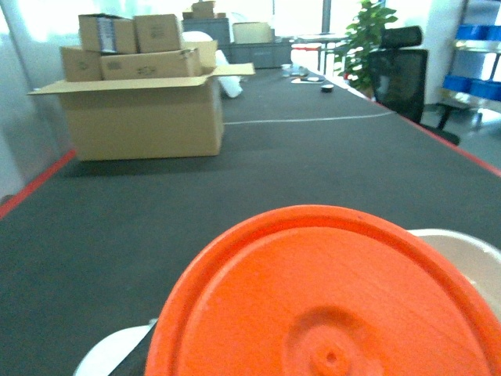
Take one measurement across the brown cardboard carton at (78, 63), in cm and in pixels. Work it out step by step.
Physical span ≈ 11.1 cm
Opposite edges: (63, 63), (100, 63)
Span in the image = 100 - 63 = 37 px
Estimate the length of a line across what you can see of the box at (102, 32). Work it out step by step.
Physical span ≈ 15.3 cm
Opposite edges: (79, 30), (135, 35)
Span in the image = √((135 - 79)² + (35 - 30)²) = 56 px
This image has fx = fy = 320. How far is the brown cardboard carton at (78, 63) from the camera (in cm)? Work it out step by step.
Distance from the camera = focal length × physical span / span in the image = 320 × 11.1 / 37 = 96.0 cm
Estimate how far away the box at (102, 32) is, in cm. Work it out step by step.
Distance from the camera = focal length × physical span / span in the image = 320 × 15.3 / 56 = 87.4 cm
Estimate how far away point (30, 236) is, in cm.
67.3
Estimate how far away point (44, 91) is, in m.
0.823
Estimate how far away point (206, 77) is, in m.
0.887
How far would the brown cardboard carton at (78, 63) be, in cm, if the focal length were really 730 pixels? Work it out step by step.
Distance from the camera = focal length × physical span / span in the image = 730 × 11.1 / 37 = 219.0 cm
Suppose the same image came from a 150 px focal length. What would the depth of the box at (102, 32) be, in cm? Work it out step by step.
Distance from the camera = focal length × physical span / span in the image = 150 × 15.3 / 56 = 41.0 cm
